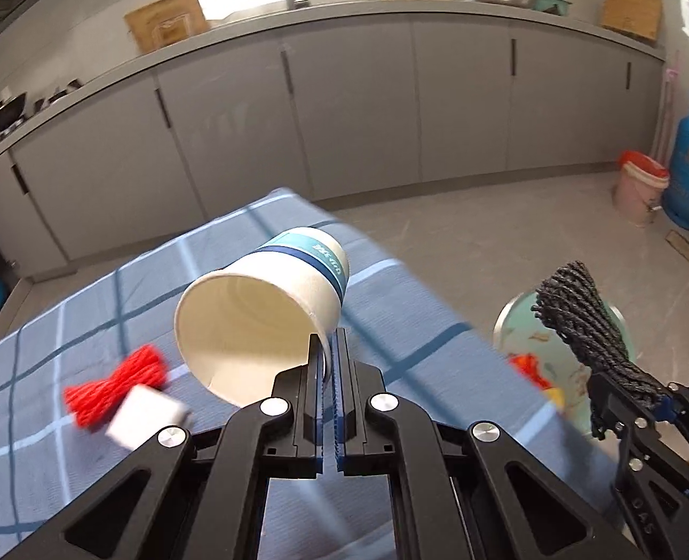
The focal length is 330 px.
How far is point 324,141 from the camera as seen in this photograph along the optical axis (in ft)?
3.533

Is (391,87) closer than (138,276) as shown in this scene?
No

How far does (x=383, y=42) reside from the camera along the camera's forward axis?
853mm

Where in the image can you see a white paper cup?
(262, 314)

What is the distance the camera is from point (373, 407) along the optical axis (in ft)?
0.256

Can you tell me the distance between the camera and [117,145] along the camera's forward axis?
3.009 ft

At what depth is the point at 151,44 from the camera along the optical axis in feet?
3.271

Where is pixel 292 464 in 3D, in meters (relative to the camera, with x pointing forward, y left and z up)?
(0.067, 0.011, -0.043)

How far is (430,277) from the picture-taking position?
3.298 ft

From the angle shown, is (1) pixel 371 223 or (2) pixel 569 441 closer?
(2) pixel 569 441

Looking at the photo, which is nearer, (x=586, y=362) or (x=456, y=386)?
(x=586, y=362)

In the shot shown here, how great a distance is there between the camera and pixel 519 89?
0.999 meters

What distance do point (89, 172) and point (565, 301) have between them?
1.439 metres

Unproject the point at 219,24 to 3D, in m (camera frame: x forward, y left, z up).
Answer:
(1.099, 0.562, 1.175)

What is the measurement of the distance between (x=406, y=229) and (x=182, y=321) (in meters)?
1.114

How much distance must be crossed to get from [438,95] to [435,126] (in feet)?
0.397

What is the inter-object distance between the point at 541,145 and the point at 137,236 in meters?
1.815

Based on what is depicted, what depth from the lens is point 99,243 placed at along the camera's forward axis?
118.2cm
